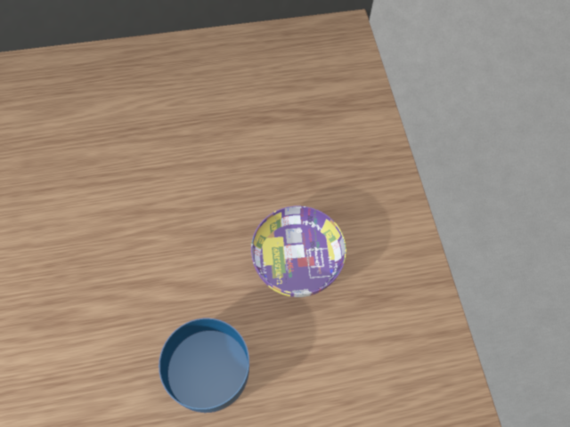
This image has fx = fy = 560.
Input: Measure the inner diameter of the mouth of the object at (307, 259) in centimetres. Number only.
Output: 11.0
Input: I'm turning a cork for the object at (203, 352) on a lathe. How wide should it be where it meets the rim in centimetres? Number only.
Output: 9.3
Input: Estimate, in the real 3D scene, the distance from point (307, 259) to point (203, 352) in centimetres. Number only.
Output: 16.6
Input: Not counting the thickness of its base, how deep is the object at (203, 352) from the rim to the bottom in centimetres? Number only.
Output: 4.6
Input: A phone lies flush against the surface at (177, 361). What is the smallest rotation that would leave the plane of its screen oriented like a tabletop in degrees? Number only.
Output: 0
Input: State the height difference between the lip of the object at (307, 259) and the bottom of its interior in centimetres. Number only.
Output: 3.1
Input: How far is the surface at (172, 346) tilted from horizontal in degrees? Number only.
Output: 87
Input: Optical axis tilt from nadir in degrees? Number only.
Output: 26
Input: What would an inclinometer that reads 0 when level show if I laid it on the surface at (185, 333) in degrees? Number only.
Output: 87
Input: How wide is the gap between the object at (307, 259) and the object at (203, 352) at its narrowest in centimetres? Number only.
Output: 6.6
